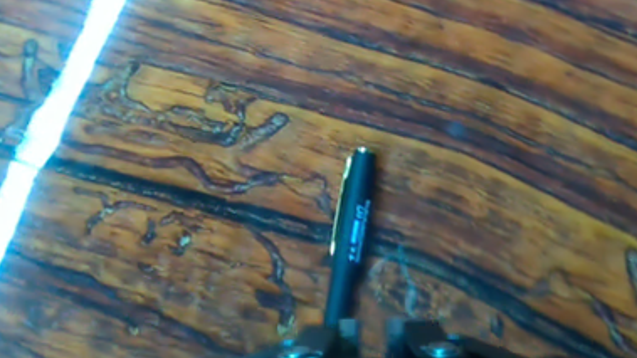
Question: Find the depth of the surface at (x=338, y=241). (in metres) A rough figure will do.
Answer: roughly 0.36 meters

Question: Judging from the image, how far is the surface at (x=31, y=29) from the surface at (x=64, y=51), in metres? A rough figure will do.
Answer: roughly 0.02 meters

Question: What's the distance to the surface at (x=478, y=182) from the camera position, in metres? A rough figure will do.
Answer: roughly 0.36 meters

Question: Say the depth of the surface at (x=167, y=347). (in metres) A rough figure will do.
Answer: roughly 0.39 meters

Question: Work out how far the surface at (x=31, y=29) is from the camera's viewpoint. (in metres) A rough figure will do.
Answer: roughly 0.38 meters

Question: If I'm looking through this camera, how far away is the surface at (x=64, y=51), in metres? A rough figure will do.
Answer: roughly 0.38 meters

Question: How far is the surface at (x=143, y=158) from where the picture was taken, in metres? A rough figure will do.
Answer: roughly 0.38 meters

